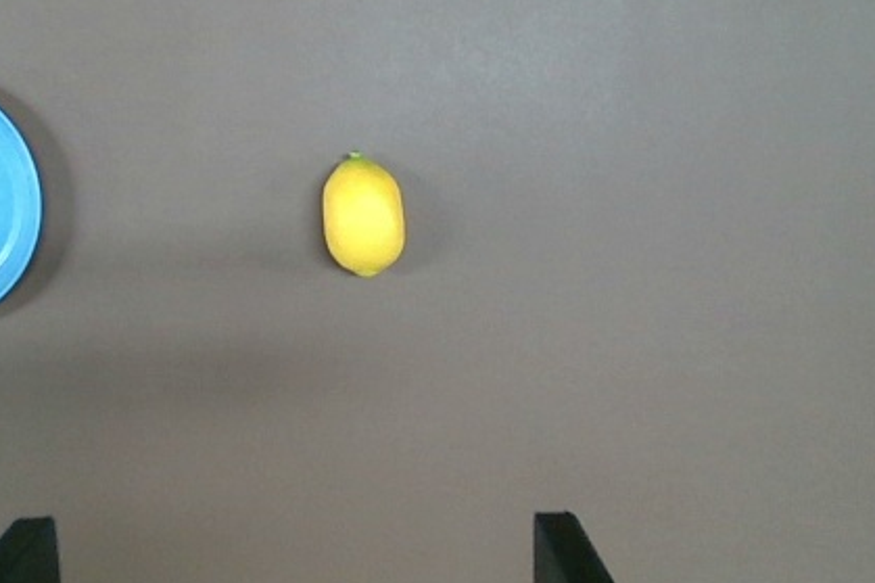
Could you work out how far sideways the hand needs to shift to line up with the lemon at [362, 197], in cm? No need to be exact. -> Roughly 2 cm to the right.
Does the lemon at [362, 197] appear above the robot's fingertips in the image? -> Yes.
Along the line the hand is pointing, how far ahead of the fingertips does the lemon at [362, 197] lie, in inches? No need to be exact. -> Approximately 17 in.
